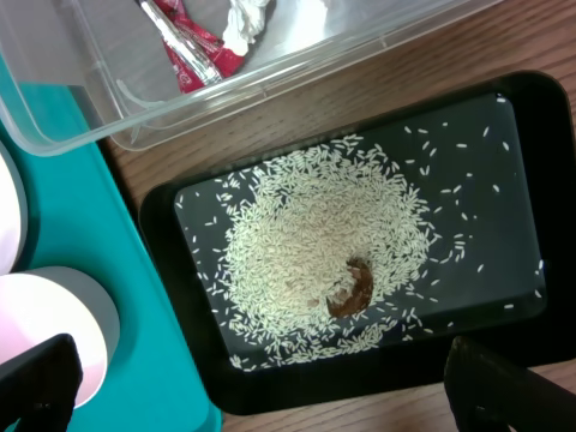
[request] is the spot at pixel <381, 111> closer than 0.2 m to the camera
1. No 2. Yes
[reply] 1
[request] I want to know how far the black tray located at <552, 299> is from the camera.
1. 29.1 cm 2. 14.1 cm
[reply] 1
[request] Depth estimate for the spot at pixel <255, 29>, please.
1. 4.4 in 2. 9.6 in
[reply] 2
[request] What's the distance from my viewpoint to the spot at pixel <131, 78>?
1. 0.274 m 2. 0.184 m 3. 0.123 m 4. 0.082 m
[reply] 1
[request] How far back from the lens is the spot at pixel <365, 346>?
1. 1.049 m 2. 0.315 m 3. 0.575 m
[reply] 2
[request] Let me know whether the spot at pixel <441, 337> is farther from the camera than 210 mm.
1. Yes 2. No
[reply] 1
